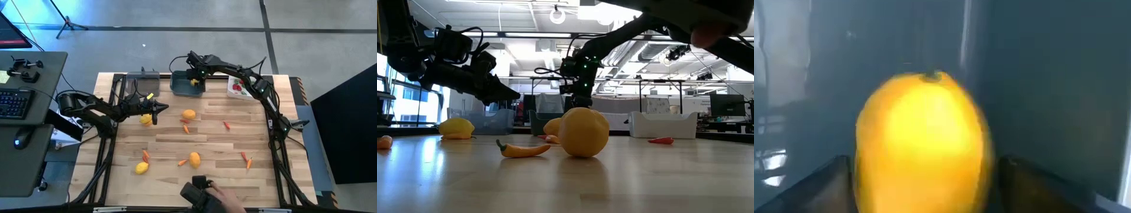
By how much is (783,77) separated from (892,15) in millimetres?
56

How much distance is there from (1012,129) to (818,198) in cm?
8.3

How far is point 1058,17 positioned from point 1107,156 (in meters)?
0.047

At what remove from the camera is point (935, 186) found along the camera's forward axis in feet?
0.327

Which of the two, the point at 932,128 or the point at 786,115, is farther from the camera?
the point at 786,115

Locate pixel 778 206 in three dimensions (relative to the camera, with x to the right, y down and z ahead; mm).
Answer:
(-35, 21, 62)

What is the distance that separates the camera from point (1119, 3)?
0.092 metres

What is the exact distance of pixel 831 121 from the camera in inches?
5.38

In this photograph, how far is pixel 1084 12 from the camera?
0.101 m

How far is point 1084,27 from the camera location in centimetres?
10.1

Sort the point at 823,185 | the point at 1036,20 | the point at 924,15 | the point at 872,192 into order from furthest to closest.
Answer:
1. the point at 924,15
2. the point at 1036,20
3. the point at 872,192
4. the point at 823,185

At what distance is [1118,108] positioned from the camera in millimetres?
91

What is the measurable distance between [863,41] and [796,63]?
3.1cm

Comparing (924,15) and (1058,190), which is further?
(924,15)

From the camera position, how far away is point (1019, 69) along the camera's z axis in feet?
0.416

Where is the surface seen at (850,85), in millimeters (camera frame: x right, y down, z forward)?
(-42, -9, 139)

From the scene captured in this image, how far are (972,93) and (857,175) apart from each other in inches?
2.79

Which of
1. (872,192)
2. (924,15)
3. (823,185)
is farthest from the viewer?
(924,15)

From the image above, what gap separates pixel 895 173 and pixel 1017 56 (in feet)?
0.220

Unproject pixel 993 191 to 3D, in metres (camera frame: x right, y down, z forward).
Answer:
(0.018, 0.031, 0.119)

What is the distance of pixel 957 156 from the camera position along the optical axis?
3.99 inches

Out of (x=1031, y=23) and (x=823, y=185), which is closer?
(x=823, y=185)

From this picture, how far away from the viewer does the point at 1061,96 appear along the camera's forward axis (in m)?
0.108
